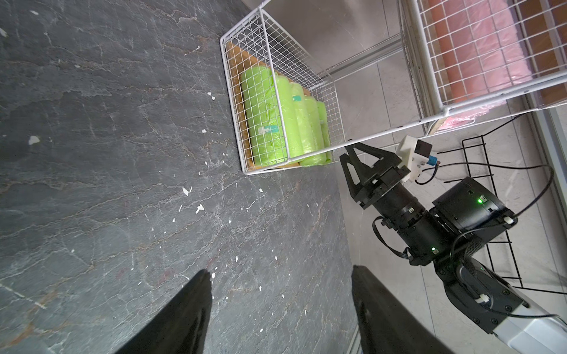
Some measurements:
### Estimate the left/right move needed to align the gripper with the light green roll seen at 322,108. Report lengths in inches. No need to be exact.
4 inches to the right

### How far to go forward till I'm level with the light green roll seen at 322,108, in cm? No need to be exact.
about 42 centimeters

